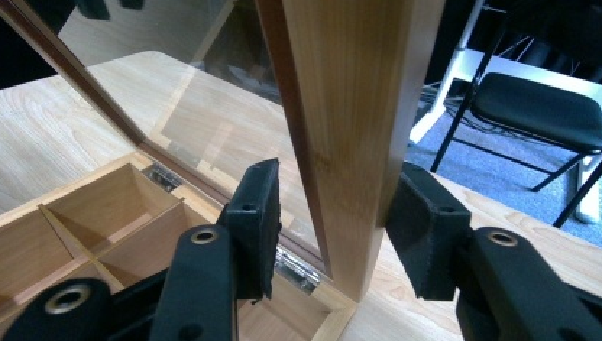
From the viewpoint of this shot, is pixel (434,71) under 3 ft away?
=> No.
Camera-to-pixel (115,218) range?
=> Its depth is about 0.9 ft.
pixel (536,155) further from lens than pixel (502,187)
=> Yes.
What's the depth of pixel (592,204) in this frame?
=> Estimated at 4.3 ft.
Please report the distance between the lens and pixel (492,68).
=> 4.6 ft, roughly.
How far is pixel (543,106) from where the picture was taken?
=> 3.3 ft from the camera.
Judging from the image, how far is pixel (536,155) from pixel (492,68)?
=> My estimate is 1.8 ft.
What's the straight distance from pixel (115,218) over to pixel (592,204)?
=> Best guess: 5.6 ft.
